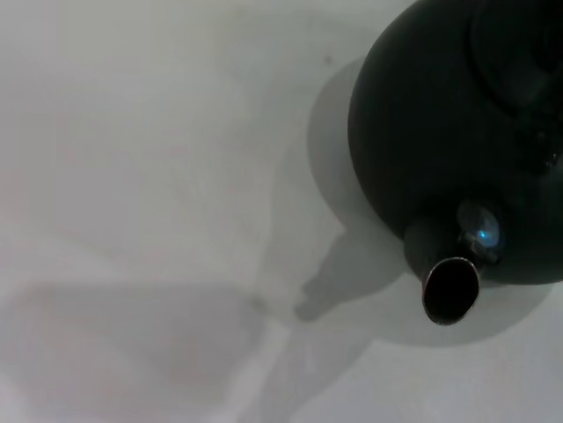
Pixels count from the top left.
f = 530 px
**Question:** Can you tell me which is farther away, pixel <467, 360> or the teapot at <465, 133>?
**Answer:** pixel <467, 360>

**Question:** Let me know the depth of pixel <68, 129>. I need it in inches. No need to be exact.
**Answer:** 9 inches

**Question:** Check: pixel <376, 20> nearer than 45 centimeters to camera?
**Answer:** yes

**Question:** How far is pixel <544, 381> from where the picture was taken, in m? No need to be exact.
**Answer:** 0.21 meters

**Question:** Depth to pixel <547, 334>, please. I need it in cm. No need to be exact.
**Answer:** 21 centimeters

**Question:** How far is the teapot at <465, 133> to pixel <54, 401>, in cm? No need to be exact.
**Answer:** 17 centimeters

